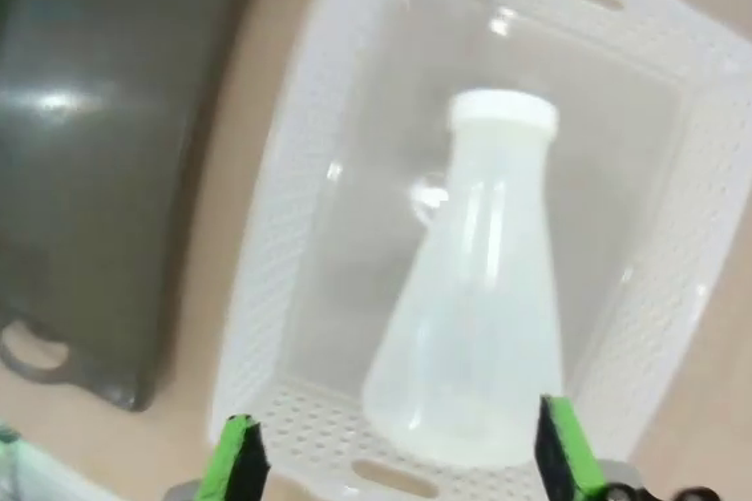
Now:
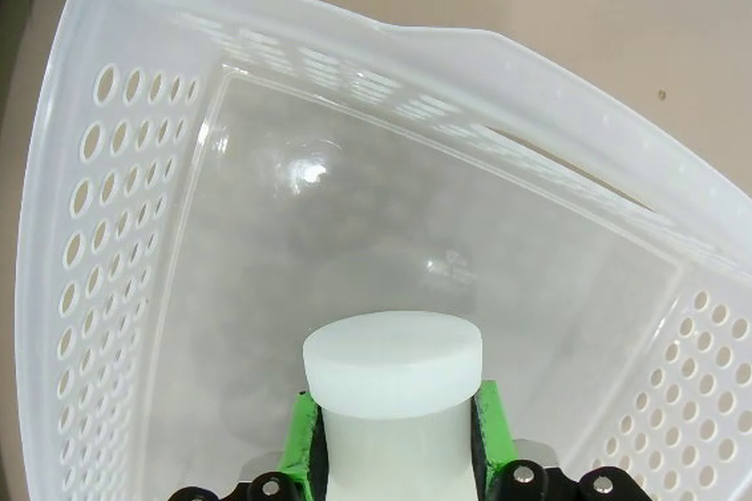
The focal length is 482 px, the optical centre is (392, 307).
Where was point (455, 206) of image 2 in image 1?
[522, 51]
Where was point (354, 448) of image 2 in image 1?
[471, 145]
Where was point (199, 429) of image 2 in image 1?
[363, 209]
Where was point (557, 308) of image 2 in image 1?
[598, 116]
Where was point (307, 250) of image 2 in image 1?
[439, 77]
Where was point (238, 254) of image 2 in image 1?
[398, 81]
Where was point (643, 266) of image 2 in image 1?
[652, 90]
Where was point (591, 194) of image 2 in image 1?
[597, 32]
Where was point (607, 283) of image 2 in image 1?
[629, 100]
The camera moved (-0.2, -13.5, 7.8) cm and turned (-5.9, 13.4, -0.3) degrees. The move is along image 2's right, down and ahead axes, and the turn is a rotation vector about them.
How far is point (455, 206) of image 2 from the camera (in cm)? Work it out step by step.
Match in image 1: (522, 51)
Lens distortion: too large to triangulate
Estimated depth ≈ 15.4 cm
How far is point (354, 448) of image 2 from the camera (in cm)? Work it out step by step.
Match in image 1: (471, 145)
Lens distortion: too large to triangulate
Estimated depth ≈ 12.8 cm
